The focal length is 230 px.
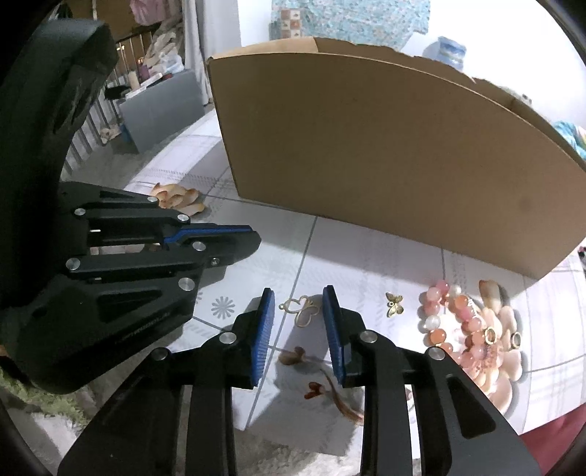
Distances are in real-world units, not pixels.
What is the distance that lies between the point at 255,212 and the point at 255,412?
13.9 centimetres

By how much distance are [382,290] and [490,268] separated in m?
0.106

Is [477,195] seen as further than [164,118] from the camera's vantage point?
No

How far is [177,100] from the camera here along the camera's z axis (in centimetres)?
112.2

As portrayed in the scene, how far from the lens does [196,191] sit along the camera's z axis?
0.625 feet

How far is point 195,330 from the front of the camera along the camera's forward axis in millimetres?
119

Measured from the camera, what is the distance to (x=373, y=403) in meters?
0.048

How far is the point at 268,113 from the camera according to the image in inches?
4.31

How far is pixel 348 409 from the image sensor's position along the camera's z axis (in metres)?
0.092

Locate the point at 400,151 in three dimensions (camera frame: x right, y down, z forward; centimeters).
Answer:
(5.2, -4.6, 10.1)

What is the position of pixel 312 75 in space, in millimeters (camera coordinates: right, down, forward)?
(6, -76, 83)

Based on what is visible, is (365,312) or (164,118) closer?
(365,312)

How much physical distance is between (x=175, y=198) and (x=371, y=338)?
0.643 feet

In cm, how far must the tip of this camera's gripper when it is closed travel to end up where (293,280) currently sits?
1.6

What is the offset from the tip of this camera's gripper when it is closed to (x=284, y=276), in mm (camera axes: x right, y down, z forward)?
(-11, -14, 12)

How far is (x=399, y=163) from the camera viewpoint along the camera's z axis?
4.23 inches

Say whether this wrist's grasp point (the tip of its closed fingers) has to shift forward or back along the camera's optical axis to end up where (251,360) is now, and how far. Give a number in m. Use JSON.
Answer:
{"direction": "back", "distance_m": 0.059}

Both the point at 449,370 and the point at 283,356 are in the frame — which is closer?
the point at 449,370

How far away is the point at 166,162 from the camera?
223mm

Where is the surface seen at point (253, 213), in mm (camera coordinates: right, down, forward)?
(-36, -21, 172)

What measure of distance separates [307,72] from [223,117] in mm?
63

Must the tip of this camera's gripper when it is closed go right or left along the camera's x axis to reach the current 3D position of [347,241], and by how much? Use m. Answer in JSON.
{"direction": "right", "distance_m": 0.032}

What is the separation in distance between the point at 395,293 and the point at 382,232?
48 millimetres

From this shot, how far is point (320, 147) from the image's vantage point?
11.8 cm

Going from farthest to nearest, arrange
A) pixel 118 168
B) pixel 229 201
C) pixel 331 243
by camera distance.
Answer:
pixel 118 168 > pixel 229 201 > pixel 331 243

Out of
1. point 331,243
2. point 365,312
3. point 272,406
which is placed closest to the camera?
point 272,406

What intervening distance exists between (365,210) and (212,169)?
156 millimetres
